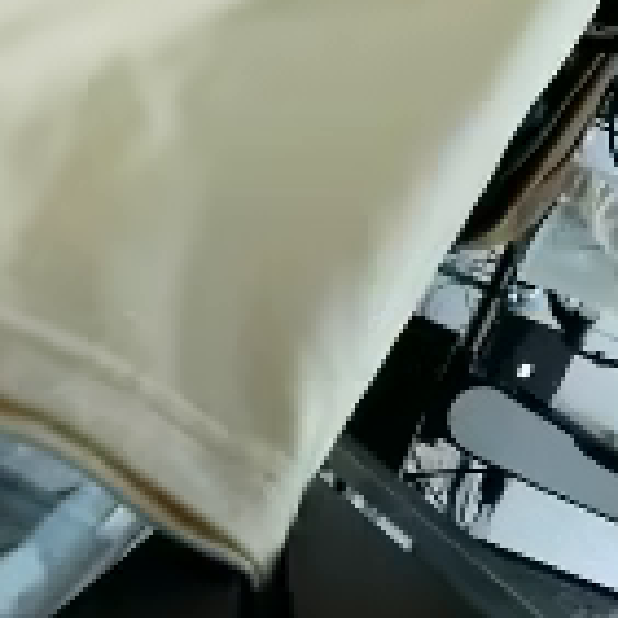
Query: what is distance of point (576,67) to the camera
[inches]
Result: About 33.4 inches.
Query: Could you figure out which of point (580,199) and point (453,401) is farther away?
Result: Point (580,199).
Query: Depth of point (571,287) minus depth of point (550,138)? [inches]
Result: About 52.3 inches.
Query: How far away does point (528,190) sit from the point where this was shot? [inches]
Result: About 37.4 inches.
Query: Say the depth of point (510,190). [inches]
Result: About 37.1 inches.
